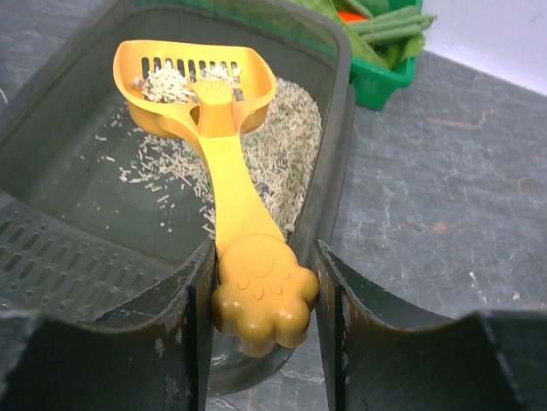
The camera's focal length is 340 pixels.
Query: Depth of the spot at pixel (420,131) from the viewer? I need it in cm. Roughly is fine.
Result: Close to 44 cm.
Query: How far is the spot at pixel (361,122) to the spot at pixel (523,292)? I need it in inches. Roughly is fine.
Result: Close to 10 in.
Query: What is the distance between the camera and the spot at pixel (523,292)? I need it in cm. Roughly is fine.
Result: The camera is 35 cm from the spot at pixel (523,292).
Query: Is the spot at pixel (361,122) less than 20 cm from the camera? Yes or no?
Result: No
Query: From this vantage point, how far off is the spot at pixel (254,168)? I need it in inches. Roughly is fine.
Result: Maybe 14 in.
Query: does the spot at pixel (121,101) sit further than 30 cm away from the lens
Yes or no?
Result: Yes
